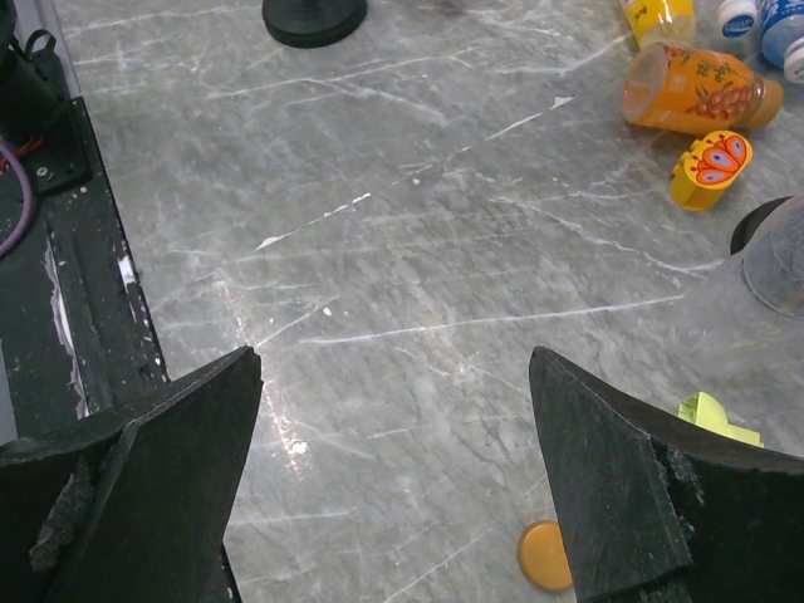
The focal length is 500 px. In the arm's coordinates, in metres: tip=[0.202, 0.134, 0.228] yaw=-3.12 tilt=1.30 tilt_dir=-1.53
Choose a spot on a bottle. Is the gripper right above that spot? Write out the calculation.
Bottle: at (687, 91)
Going straight down, the gripper lands at: (429, 453)
Error right in the image ≈ 0.208 m
Error up in the image ≈ 0.262 m
Image right, in the arm's axes = (cos(yaw), sin(yaw)) = (cos(-3.12), sin(-3.12)) = (-1.000, -0.022)
Image up, in the arm's axes = (-sin(yaw), cos(yaw)) = (0.022, -1.000)
Move = error right × image right + error up × image up = 0.208 × (-1.000, -0.022) + 0.262 × (0.022, -1.000) = (-0.202, -0.267) m
Goal = tip + move = (0.202, 0.134) + (-0.202, -0.267) = (0.000, -0.133) m
Length of the move = √((-0.202)² + (-0.267)²) = 0.335 m
Lined up (within 0.02 m)? 0.335 ≥ 0.02, so no
